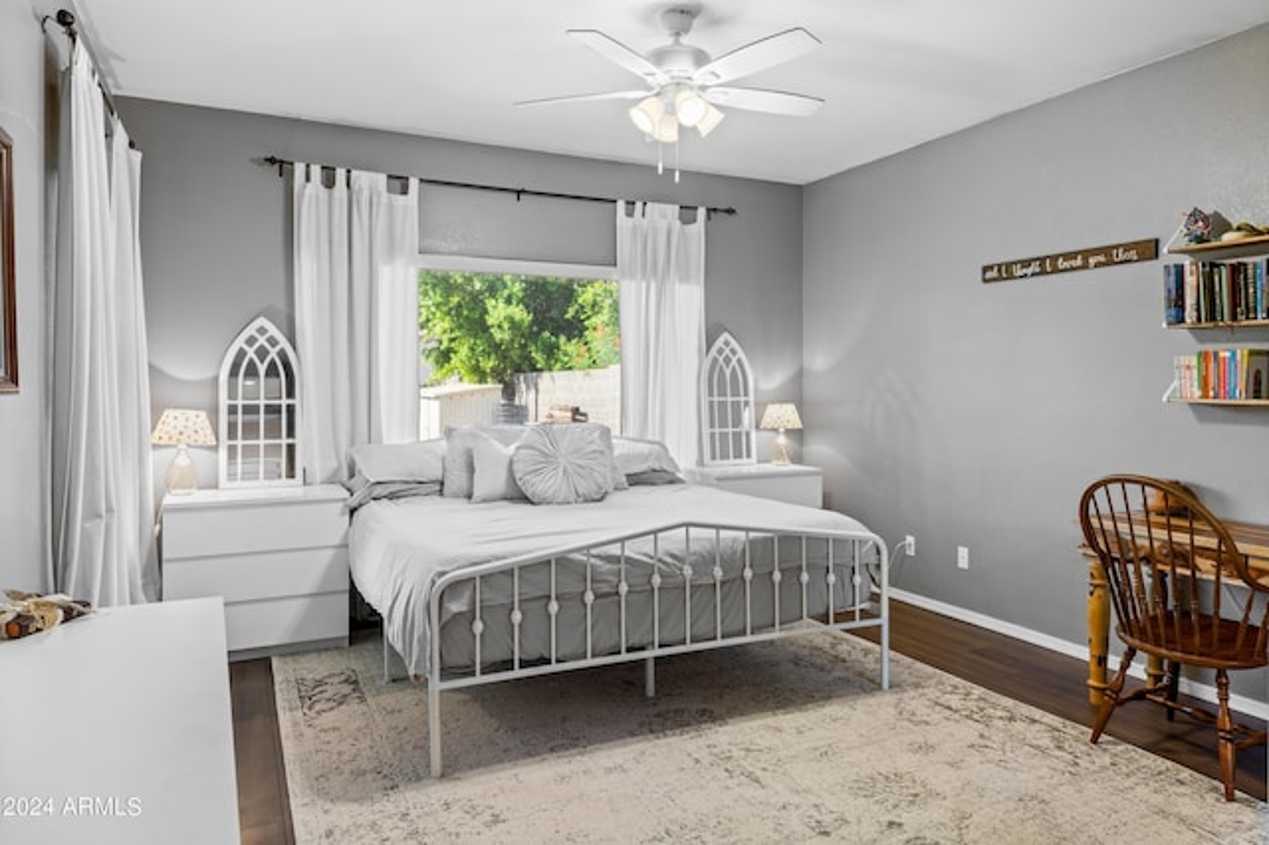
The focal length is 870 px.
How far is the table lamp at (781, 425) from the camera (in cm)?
534.8
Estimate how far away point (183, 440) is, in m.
3.951
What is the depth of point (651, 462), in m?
4.707
